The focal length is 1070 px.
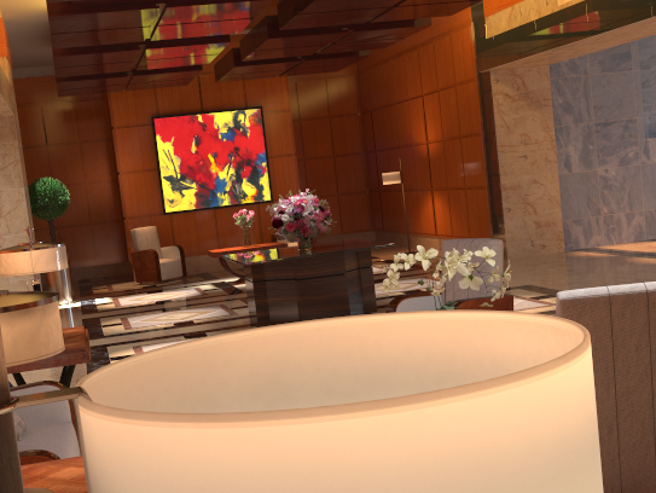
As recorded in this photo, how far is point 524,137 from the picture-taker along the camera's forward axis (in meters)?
15.6

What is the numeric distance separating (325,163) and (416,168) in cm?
337

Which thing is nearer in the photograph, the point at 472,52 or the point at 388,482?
the point at 388,482

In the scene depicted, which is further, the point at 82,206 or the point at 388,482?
the point at 82,206

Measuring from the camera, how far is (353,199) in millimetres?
22207

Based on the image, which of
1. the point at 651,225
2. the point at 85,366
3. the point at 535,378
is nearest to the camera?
the point at 535,378

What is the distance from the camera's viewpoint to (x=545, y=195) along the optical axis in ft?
51.7

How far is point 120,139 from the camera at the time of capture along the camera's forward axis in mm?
18916

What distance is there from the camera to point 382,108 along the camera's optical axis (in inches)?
816

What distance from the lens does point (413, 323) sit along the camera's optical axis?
0.77m

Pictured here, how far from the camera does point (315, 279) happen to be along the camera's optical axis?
1099cm

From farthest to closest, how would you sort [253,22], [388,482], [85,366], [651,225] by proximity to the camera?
[253,22], [651,225], [85,366], [388,482]

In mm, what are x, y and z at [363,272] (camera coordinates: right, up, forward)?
(376, -282, 11513)

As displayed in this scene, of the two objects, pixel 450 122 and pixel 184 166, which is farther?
pixel 184 166

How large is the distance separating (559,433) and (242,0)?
407 inches

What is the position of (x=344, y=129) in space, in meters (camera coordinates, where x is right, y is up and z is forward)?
(0.34, 2.39, 22.10)

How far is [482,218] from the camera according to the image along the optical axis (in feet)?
53.5

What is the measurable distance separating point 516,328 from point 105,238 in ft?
68.4

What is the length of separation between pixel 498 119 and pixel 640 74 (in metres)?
2.60

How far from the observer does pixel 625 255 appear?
1447cm

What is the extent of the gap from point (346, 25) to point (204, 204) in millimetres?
6362

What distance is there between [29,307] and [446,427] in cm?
271

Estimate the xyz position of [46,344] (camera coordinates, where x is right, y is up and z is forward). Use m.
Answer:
(-0.82, -0.29, 3.10)
